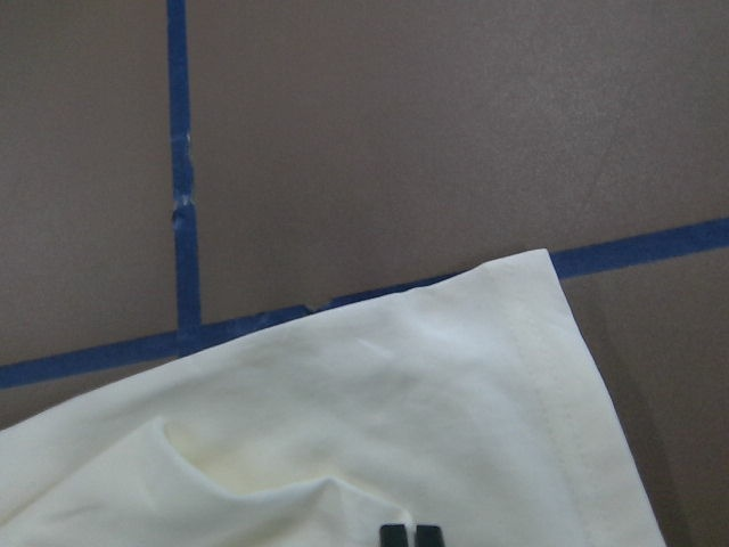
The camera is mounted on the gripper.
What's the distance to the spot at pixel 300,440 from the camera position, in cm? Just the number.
17.5
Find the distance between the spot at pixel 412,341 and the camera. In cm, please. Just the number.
17.2
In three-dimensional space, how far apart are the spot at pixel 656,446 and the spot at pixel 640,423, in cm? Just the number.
0.7
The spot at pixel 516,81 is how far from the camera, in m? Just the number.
0.207
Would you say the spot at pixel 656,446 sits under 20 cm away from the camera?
Yes
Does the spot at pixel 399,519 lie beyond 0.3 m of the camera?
No
